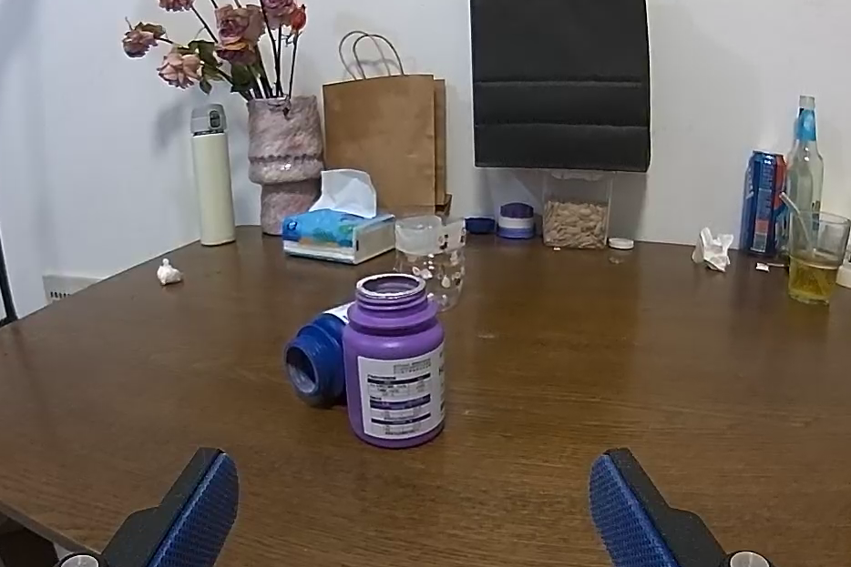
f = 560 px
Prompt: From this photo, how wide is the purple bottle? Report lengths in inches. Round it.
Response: 2 inches

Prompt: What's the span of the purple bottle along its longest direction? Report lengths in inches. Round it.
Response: 4 inches

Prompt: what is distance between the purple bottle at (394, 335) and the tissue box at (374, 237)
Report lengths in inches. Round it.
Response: 18 inches

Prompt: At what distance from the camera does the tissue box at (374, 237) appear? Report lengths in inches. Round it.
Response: 30 inches

